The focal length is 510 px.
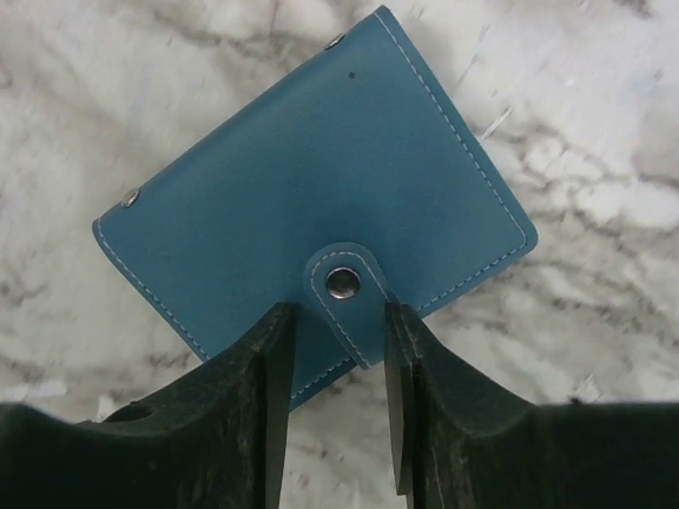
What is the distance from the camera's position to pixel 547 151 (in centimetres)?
15.0

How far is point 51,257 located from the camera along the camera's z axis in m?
0.168

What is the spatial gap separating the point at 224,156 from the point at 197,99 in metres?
0.031

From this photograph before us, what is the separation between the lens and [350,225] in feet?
0.459

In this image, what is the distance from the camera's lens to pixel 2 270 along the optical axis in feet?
0.559

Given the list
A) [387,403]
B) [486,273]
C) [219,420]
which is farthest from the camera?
[387,403]

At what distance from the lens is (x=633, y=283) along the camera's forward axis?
15.4cm

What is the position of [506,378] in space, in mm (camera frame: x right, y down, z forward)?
(54, 40, 162)

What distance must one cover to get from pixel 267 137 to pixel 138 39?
57 mm

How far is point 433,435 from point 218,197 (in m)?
0.094

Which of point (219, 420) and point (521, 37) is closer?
point (219, 420)

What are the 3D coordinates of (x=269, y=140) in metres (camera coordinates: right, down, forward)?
(-0.018, -0.030, 0.135)

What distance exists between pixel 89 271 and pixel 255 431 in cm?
10.4

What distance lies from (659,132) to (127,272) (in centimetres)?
16.1

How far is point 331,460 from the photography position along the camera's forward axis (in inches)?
6.75

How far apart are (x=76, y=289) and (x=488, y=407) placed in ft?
0.472

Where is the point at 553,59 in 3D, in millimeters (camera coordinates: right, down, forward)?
(63, -57, 146)

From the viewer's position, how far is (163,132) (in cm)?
15.9

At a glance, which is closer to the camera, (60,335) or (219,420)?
(219,420)

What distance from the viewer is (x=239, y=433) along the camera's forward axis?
81mm

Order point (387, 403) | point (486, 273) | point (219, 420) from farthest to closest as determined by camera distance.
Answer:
point (387, 403) > point (486, 273) > point (219, 420)

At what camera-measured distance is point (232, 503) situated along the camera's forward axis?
0.077 metres

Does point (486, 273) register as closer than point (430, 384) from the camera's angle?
No
